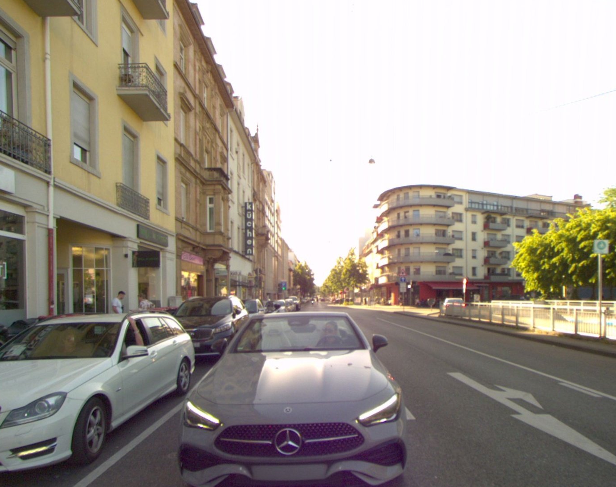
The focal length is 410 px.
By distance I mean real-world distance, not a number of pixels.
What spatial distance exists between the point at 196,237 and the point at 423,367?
16.7 m

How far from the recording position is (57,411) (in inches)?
139

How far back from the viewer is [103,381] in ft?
14.1

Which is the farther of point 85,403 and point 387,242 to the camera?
point 387,242

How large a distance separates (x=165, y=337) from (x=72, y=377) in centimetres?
222

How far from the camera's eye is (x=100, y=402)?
4102 millimetres

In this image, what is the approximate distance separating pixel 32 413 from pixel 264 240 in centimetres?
4323

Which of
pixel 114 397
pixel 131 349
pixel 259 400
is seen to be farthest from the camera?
pixel 131 349

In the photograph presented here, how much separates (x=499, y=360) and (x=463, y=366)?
4.93 feet

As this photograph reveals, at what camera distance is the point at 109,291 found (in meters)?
14.4

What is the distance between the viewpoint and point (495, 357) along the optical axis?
408 inches

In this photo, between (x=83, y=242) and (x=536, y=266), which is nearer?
(x=83, y=242)

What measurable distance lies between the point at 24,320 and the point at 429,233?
57.6 meters

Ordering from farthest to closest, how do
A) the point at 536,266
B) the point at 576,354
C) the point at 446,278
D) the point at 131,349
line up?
the point at 446,278 > the point at 536,266 > the point at 576,354 > the point at 131,349

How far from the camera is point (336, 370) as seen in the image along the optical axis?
3.87 metres

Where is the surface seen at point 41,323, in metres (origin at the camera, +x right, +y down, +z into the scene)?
(-6.02, 1.84, 9.23)

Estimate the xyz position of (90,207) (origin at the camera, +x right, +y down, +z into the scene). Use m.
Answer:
(-6.39, -0.98, 12.47)

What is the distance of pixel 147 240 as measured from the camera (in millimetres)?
16043

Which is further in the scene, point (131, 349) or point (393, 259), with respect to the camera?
point (393, 259)

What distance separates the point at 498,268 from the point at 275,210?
3833 cm

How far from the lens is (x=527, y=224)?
69.8m

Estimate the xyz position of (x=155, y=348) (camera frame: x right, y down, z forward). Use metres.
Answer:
(-2.20, 1.53, 5.78)

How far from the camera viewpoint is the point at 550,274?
3098 cm
